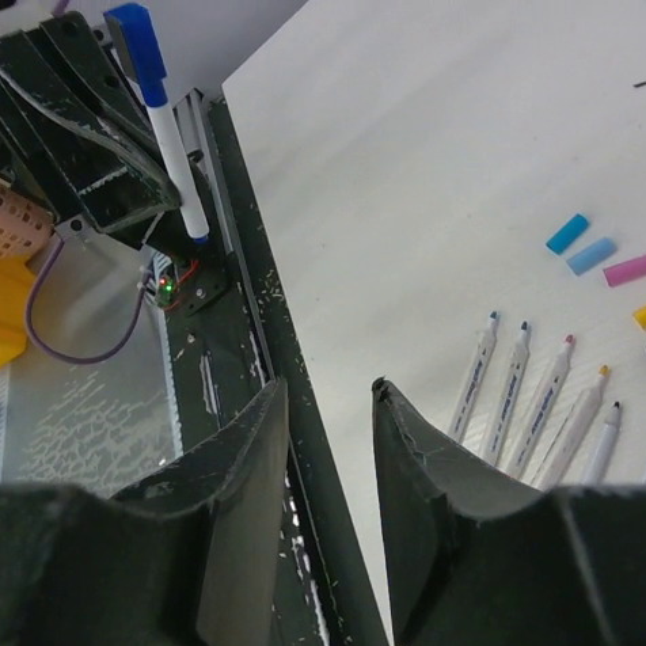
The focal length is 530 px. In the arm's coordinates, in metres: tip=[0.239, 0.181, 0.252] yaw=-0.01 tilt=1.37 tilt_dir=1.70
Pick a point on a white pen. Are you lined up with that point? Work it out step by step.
White pen: at (497, 428)
Where the gripper would land if lowered straight down: (544, 490)
Offset right in the picture ≈ -0.022 m
Offset up in the picture ≈ 0.043 m
Picture right, in the arm's axes = (cos(yaw), sin(yaw)) = (cos(-0.01), sin(-0.01)) = (1.000, -0.010)
Picture up, in the arm's axes = (-sin(yaw), cos(yaw)) = (0.010, 1.000)
Move = offset right * picture right + offset up * picture up = -0.022 * (1.000, -0.010) + 0.043 * (0.010, 1.000) = (-0.022, 0.043) m
Target = tip + move = (0.239, 0.181) + (-0.022, 0.043) = (0.217, 0.224) m
Distance to move = sqrt((-0.022)^2 + 0.043^2) = 0.048 m
Lined up (within 0.02 m)? 0.048 >= 0.02, so no
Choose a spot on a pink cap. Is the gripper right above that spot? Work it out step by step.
Pink cap: at (642, 265)
Where the gripper would land if lowered straight down: (544, 490)
Offset right in the picture ≈ 0.086 m
Offset up in the picture ≈ 0.134 m
Picture right, in the arm's axes = (cos(yaw), sin(yaw)) = (cos(-0.01), sin(-0.01)) = (1.000, -0.010)
Picture up, in the arm's axes = (-sin(yaw), cos(yaw)) = (0.010, 1.000)
Move = offset right * picture right + offset up * picture up = 0.086 * (1.000, -0.010) + 0.134 * (0.010, 1.000) = (0.087, 0.133) m
Target = tip + move = (0.239, 0.181) + (0.087, 0.133) = (0.326, 0.314) m
Distance to move = sqrt(0.087^2 + 0.133^2) = 0.159 m
Lined up (within 0.02 m)? 0.159 >= 0.02, so no
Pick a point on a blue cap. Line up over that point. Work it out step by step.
Blue cap: at (561, 240)
Where the gripper would land if lowered straight down: (544, 490)
Offset right in the picture ≈ 0.041 m
Offset up in the picture ≈ 0.170 m
Picture right, in the arm's axes = (cos(yaw), sin(yaw)) = (cos(-0.01), sin(-0.01)) = (1.000, -0.010)
Picture up, in the arm's axes = (-sin(yaw), cos(yaw)) = (0.010, 1.000)
Move = offset right * picture right + offset up * picture up = 0.041 * (1.000, -0.010) + 0.170 * (0.010, 1.000) = (0.043, 0.170) m
Target = tip + move = (0.239, 0.181) + (0.043, 0.170) = (0.282, 0.351) m
Distance to move = sqrt(0.043^2 + 0.170^2) = 0.175 m
Lined up already (within 0.02 m)? 0.175 >= 0.02, so no
